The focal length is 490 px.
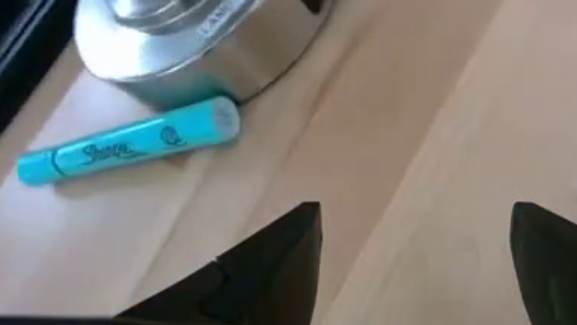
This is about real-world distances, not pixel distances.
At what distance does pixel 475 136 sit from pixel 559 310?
0.084m

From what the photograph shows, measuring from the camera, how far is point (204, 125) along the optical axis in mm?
198

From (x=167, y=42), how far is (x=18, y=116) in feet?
0.475

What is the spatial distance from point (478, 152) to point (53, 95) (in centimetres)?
23.5

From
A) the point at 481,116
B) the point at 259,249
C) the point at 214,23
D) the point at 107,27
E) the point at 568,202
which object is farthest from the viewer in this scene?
the point at 107,27

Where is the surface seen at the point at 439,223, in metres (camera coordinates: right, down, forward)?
(0.046, 0.019, 0.145)

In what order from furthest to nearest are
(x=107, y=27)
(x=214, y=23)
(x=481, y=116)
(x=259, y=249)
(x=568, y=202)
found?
1. (x=107, y=27)
2. (x=214, y=23)
3. (x=481, y=116)
4. (x=568, y=202)
5. (x=259, y=249)

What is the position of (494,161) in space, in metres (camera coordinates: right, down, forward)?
(0.063, 0.000, 0.143)

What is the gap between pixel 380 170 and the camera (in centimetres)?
16.3

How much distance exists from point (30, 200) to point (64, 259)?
0.047 m

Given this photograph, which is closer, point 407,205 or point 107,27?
point 407,205

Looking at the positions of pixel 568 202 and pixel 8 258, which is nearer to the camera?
pixel 568 202

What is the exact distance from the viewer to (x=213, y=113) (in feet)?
0.643

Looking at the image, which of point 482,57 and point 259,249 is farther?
point 482,57

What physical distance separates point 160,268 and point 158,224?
0.72 inches

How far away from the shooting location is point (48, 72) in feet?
0.981

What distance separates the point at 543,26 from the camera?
5.94 inches

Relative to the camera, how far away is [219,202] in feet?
0.638

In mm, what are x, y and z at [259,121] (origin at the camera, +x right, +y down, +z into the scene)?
(-11, -17, 200)

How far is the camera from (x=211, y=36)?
0.187m

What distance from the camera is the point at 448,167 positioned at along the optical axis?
15.0cm

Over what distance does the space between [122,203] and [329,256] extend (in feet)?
0.344

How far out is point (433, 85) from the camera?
164mm
